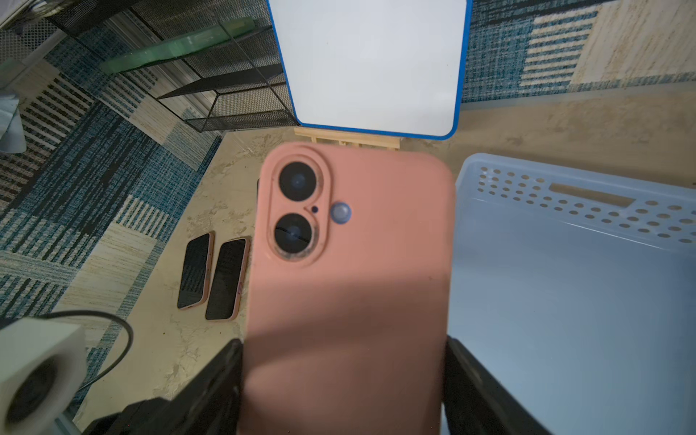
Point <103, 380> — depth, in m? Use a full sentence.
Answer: The distance from the camera to point <103, 380> is 0.516 meters.
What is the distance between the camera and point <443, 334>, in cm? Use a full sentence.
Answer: From the lens, point <443, 334> is about 8.4 centimeters away.
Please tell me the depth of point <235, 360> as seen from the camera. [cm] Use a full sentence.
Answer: Point <235, 360> lies at roughly 8.1 centimeters from the camera.
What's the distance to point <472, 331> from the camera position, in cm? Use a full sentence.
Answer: Relative to the camera, point <472, 331> sits at a depth of 30.6 centimeters.
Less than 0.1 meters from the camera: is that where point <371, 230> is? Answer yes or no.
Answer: Yes.
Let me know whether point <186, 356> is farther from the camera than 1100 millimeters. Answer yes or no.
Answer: No.
